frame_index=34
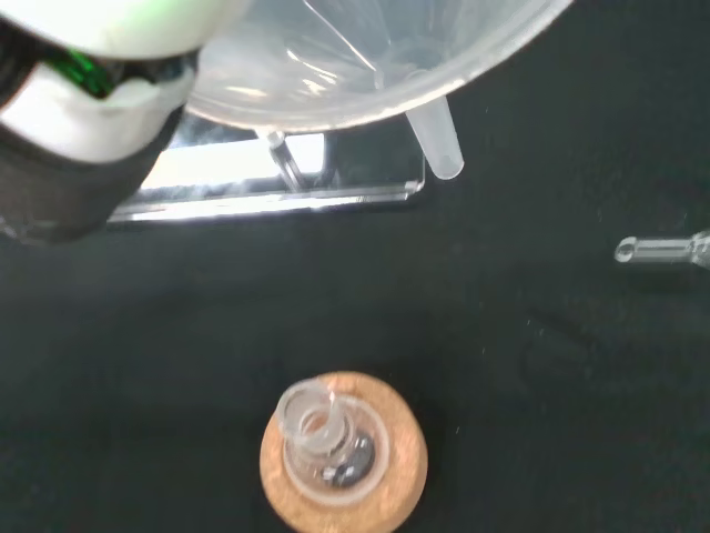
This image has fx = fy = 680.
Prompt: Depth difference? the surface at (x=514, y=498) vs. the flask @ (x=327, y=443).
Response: Roughly 45mm.

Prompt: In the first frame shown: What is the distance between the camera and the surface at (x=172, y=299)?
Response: Roughly 415mm.

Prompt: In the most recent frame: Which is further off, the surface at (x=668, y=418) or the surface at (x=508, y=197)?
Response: The surface at (x=508, y=197).

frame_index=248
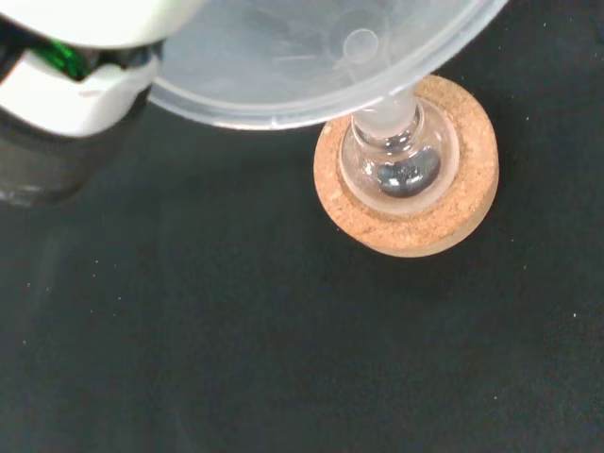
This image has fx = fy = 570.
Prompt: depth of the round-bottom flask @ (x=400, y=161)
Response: Roughly 232mm.

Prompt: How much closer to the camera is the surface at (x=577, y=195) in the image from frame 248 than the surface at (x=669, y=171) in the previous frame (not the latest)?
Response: 141mm.

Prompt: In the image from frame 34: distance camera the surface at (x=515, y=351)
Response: Roughly 360mm.

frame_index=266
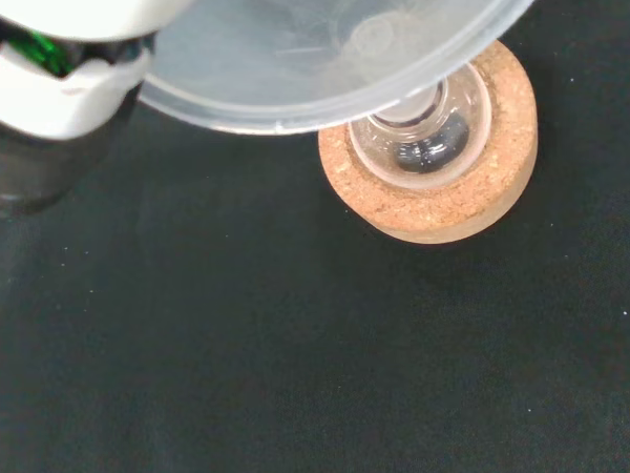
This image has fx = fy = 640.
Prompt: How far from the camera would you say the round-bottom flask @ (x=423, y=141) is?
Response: Roughly 225mm.

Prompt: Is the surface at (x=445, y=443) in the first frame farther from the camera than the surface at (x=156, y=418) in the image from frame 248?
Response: Yes.

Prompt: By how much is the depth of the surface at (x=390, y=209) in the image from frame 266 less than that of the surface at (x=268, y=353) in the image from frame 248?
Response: 51mm.

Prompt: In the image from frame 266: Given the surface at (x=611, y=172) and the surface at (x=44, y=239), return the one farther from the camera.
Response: The surface at (x=44, y=239).

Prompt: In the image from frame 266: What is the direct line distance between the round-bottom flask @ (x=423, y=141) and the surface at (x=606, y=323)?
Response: Roughly 91mm.

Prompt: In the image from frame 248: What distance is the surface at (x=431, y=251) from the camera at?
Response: Roughly 257mm.

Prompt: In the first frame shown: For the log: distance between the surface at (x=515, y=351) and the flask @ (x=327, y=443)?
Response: Roughly 126mm.

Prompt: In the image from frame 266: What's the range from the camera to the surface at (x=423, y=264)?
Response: Roughly 253mm.

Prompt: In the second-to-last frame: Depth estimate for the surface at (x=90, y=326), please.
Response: Roughly 317mm.

